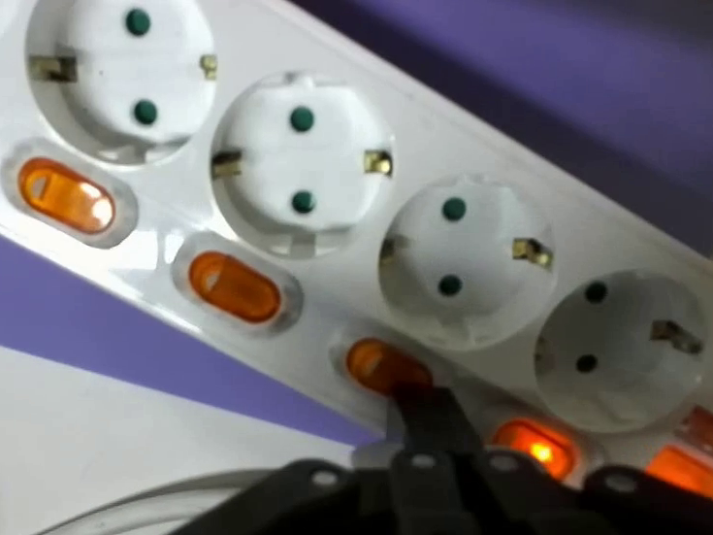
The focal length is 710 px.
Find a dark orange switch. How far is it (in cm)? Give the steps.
Position in the image: (378, 363)
Edge pixels: (349, 350), (412, 385)
Size in the image = sqrt((412 - 349)**2 + (385 - 350)**2) = 72 px
Real size ~ 1.7 cm
Distance from the camera = focal length * real size / size in the image = 710 * 1.7 / 72 = 16.8 cm
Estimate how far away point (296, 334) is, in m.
0.167
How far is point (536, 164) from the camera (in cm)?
14.9
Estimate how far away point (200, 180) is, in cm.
15.4
